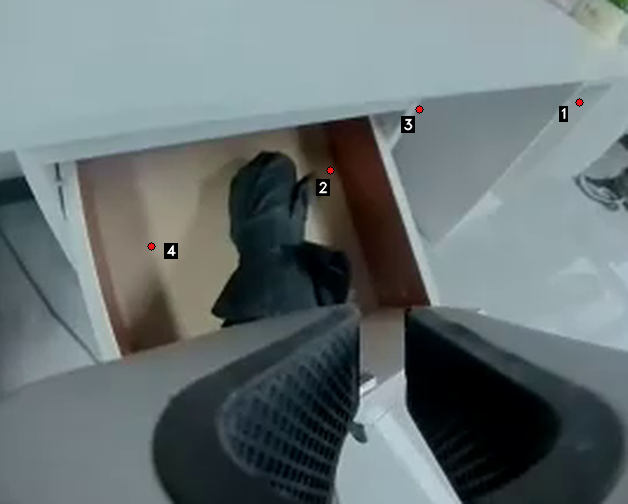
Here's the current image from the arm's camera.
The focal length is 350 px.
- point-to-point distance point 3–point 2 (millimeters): 632
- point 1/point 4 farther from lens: point 1
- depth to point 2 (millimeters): 440
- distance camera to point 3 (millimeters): 922
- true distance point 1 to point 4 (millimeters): 990
